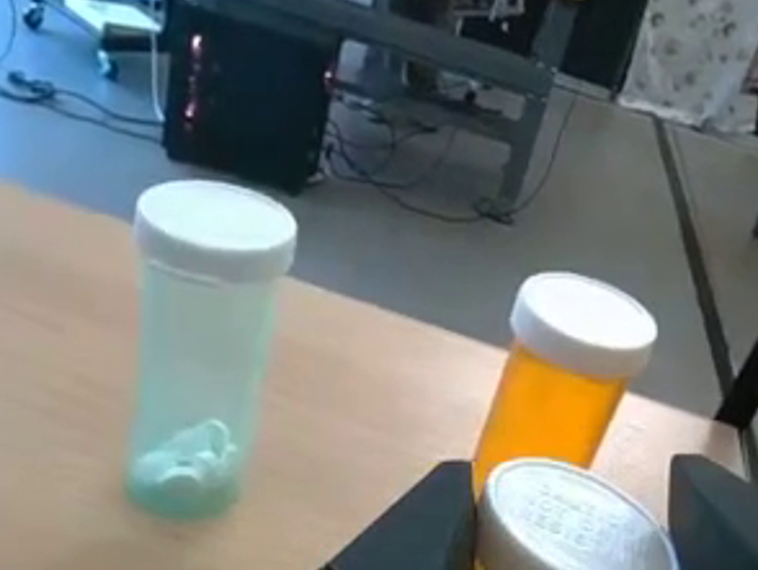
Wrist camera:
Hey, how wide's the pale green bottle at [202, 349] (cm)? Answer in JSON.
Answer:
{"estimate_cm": 2.2}
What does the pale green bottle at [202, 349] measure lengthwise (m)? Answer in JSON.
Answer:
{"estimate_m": 0.066}
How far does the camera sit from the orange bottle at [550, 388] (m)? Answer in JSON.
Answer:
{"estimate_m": 0.152}
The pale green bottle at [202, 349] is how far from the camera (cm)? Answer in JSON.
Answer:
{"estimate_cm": 14.5}
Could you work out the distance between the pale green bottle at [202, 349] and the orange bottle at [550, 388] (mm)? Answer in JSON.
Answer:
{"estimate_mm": 62}
